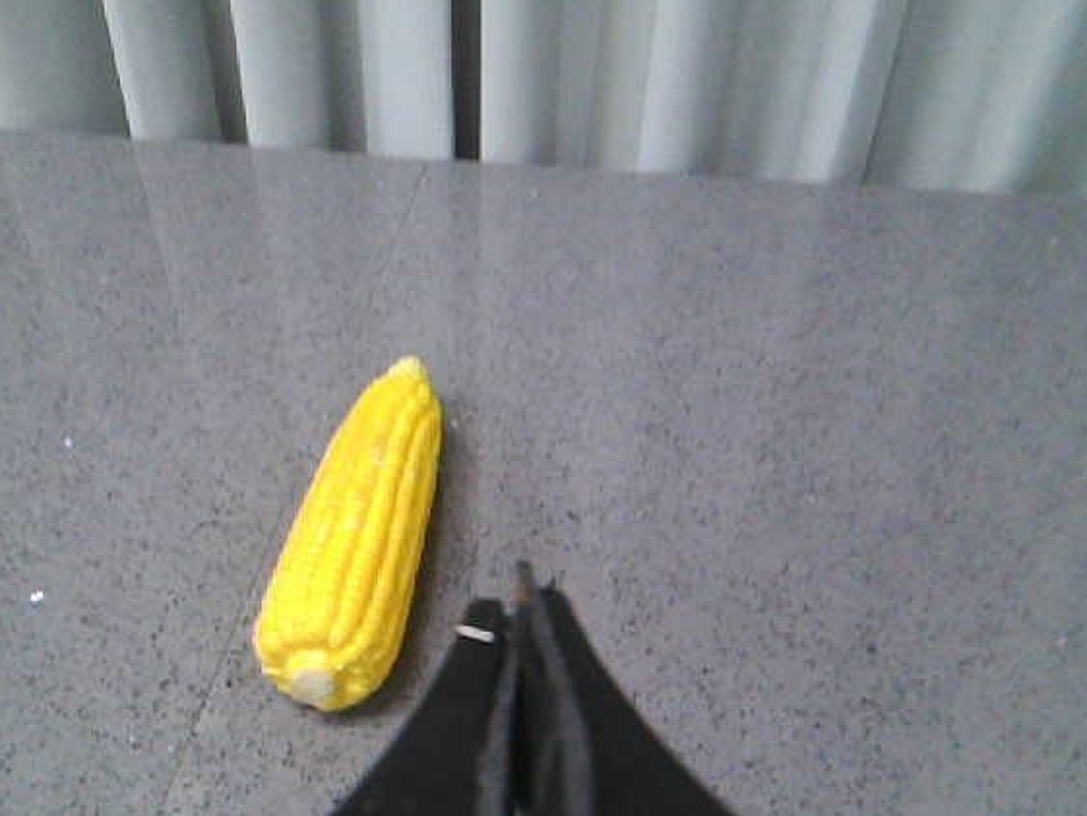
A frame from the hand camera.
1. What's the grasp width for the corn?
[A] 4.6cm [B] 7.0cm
[A]
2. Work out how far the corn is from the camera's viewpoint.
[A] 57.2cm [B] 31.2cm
[B]
